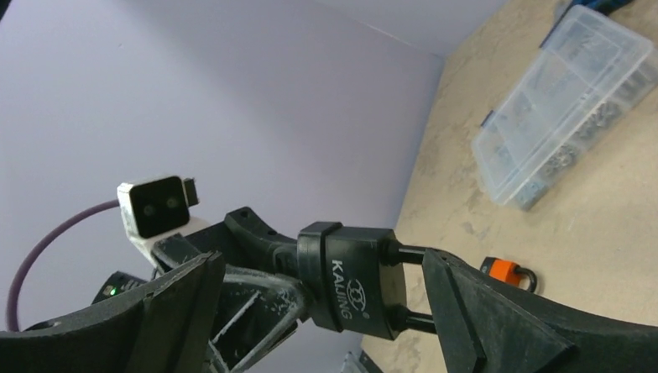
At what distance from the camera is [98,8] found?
0.769 metres

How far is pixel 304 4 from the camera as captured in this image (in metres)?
0.862

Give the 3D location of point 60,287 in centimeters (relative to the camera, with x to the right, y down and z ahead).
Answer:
(-51.5, 19.4, 68.9)

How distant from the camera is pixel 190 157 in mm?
766

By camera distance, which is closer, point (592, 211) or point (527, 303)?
point (527, 303)

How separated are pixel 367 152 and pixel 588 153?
51.1 cm

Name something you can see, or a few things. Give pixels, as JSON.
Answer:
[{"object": "small orange lock", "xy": [509, 273]}]

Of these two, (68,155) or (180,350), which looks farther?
(68,155)

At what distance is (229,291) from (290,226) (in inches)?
22.76

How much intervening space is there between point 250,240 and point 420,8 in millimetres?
708

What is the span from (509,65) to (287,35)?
0.493 m

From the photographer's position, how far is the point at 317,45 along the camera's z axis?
2.804 feet

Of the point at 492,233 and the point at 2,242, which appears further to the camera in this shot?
the point at 2,242

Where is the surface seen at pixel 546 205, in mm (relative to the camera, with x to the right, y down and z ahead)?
(237, 21, 394)

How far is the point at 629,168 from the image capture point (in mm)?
315

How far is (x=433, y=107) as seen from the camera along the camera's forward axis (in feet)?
2.777

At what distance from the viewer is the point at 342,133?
837 mm

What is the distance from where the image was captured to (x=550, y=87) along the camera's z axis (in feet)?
1.286
